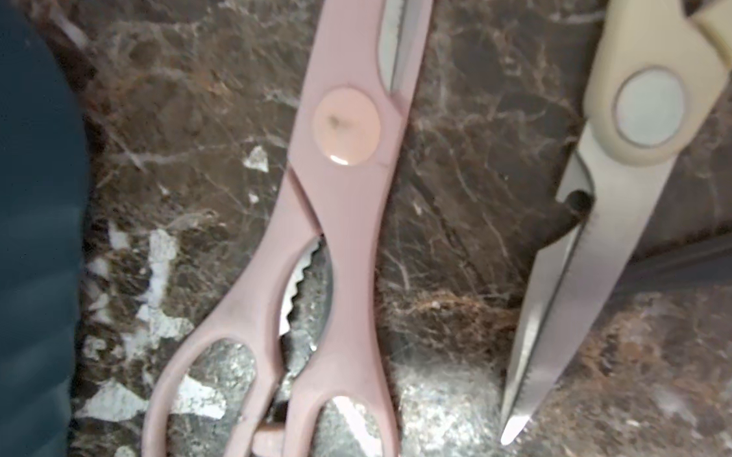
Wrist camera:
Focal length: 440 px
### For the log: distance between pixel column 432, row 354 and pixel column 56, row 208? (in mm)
approximately 97 mm

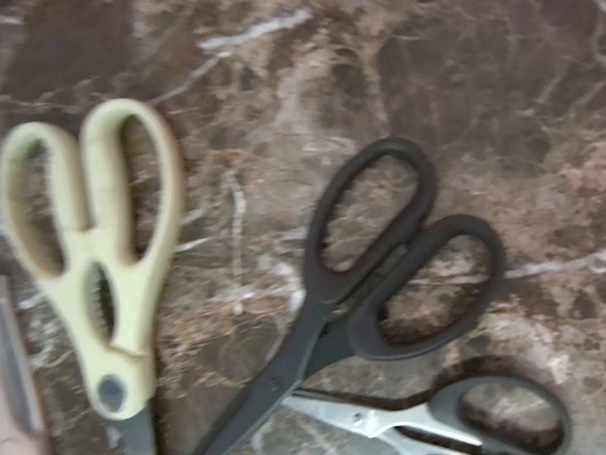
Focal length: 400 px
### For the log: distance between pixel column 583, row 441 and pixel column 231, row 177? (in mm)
approximately 166 mm

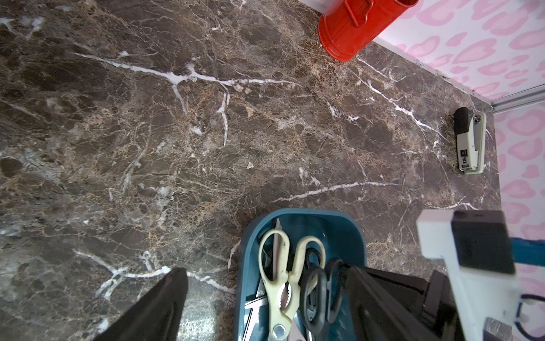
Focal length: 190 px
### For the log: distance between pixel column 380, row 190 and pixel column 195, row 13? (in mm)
approximately 405 mm

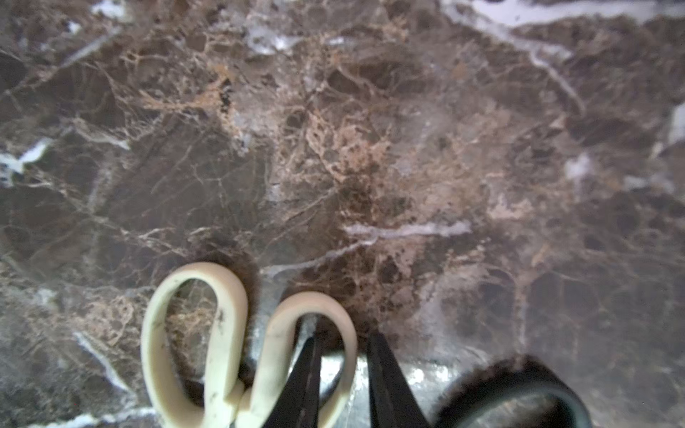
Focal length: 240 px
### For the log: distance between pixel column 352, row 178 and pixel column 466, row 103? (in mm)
approximately 47 mm

